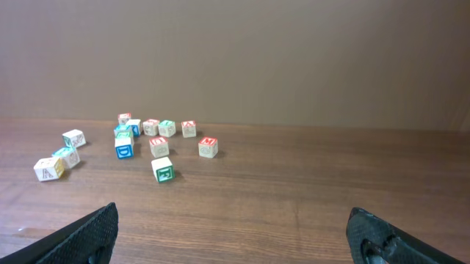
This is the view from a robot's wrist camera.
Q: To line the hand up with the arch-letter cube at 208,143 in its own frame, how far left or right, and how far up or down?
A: left 5.2 centimeters, then down 15.1 centimeters
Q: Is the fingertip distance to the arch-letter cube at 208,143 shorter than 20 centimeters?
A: nope
